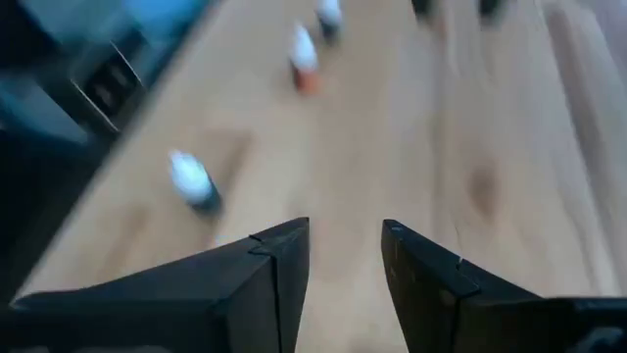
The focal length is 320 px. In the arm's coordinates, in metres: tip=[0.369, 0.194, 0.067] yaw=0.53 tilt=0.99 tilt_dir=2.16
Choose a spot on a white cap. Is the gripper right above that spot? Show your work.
White cap: pixel (188, 173)
Where the gripper would land: (351, 295)
Offset right in the image ≈ -0.082 m
Offset up in the image ≈ 0.049 m
Image right, in the arm's axes = (cos(yaw), sin(yaw)) = (cos(0.53), sin(0.53)) = (0.863, 0.506)
Image up, in the arm's axes = (-sin(yaw), cos(yaw)) = (-0.506, 0.863)
Move = offset right × image right + offset up × image up = -0.082 × (0.863, 0.506) + 0.049 × (-0.506, 0.863) = (-0.096, 0.001) m
New position = tip + move = (0.369, 0.194) + (-0.096, 0.001) = (0.273, 0.195) m
Length of the move = √((-0.096)² + 0.001²) = 0.096 m
Lined up (within 0.02 m)? 0.096 ≥ 0.02, so no
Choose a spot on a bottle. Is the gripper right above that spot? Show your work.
Bottle: pixel (304, 57)
Where the gripper would land: (351, 295)
Offset right in the image ≈ -0.025 m
Offset up in the image ≈ 0.153 m
Image right, in the arm's axes = (cos(yaw), sin(yaw)) = (cos(0.53), sin(0.53)) = (0.863, 0.506)
Image up, in the arm's axes = (-sin(yaw), cos(yaw)) = (-0.506, 0.863)
Move = offset right × image right + offset up × image up = -0.025 × (0.863, 0.506) + 0.153 × (-0.506, 0.863) = (-0.099, 0.119) m
New position = tip + move = (0.369, 0.194) + (-0.099, 0.119) = (0.270, 0.313) m
Length of the move = √((-0.099)² + 0.119²) = 0.155 m
Lined up (within 0.02 m)? 0.155 ≥ 0.02, so no
